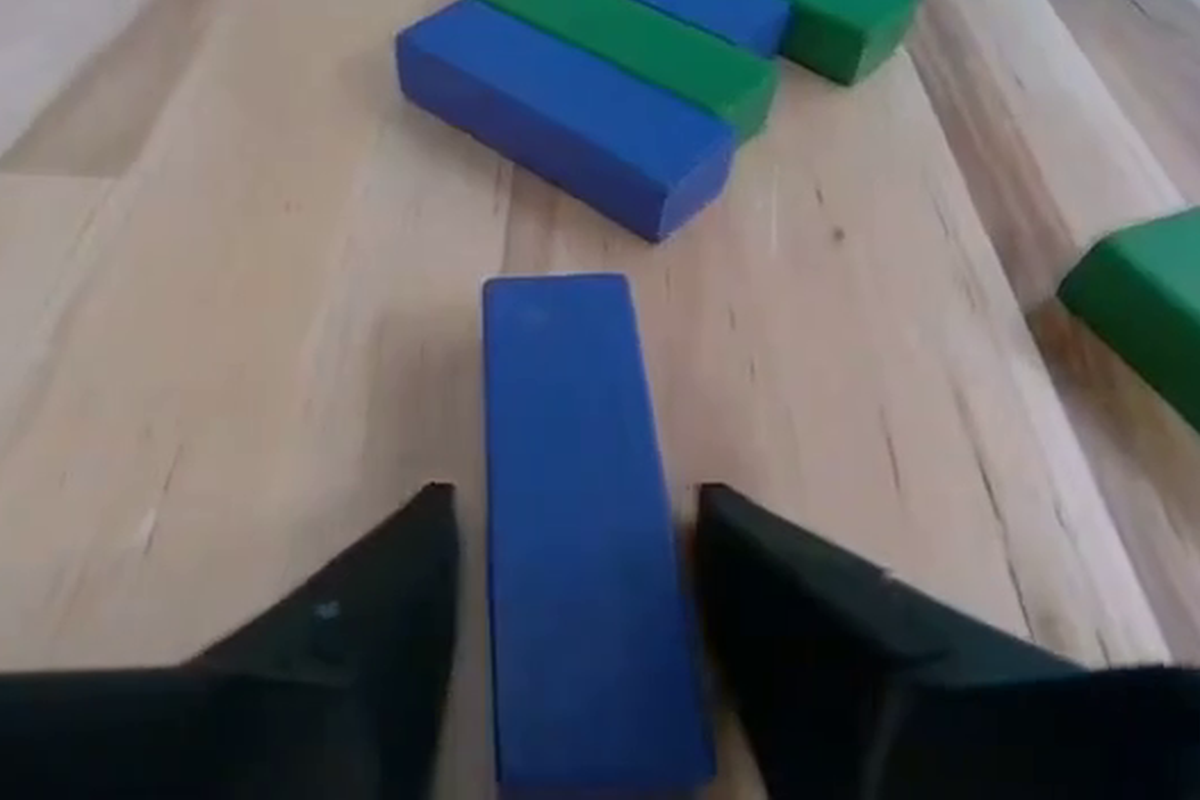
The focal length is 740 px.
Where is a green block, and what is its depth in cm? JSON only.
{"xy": [1148, 288], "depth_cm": 11.1}
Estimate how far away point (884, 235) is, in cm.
12.9
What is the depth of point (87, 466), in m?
0.099
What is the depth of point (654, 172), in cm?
12.1
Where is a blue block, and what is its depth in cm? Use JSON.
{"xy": [602, 131], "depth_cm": 12.6}
